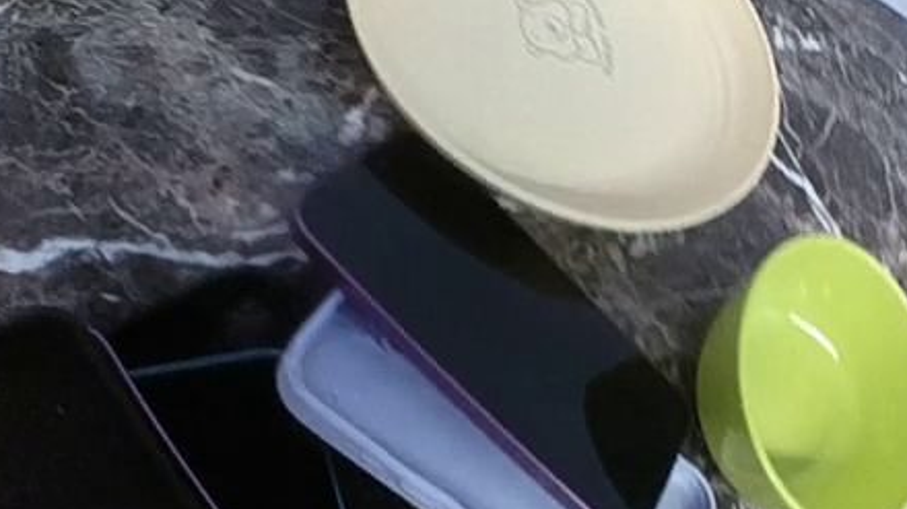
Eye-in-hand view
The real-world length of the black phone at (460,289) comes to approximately 14.4 cm.
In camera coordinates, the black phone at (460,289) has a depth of 21.5 cm.
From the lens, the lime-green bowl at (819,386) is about 28.6 cm away.
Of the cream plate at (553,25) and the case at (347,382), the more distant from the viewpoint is the cream plate.
